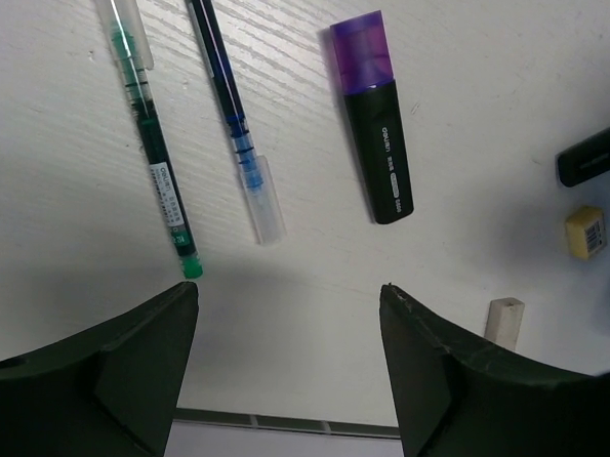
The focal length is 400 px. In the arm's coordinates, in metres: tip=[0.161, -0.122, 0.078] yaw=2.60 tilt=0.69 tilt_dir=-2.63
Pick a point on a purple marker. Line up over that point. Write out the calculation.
Purple marker: at (360, 37)
Where the gripper would land: (241, 240)
Gap right in the picture: about 0.056 m
Gap up in the picture: about 0.098 m
Picture right, in the arm's axes = (cos(yaw), sin(yaw)) = (cos(2.60), sin(2.60)) = (-0.857, 0.516)
Picture up, in the arm's axes = (-sin(yaw), cos(yaw)) = (-0.516, -0.857)
Move = gap right * picture right + gap up * picture up = 0.056 * (-0.857, 0.516) + 0.098 * (-0.516, -0.857) = (-0.099, -0.055) m
New position = tip + move = (0.161, -0.122) + (-0.099, -0.055) = (0.062, -0.177) m
Distance to move = sqrt((-0.099)^2 + (-0.055)^2) = 0.113 m
Lined up to begin with (within 0.02 m)? 0.113 >= 0.02, so no
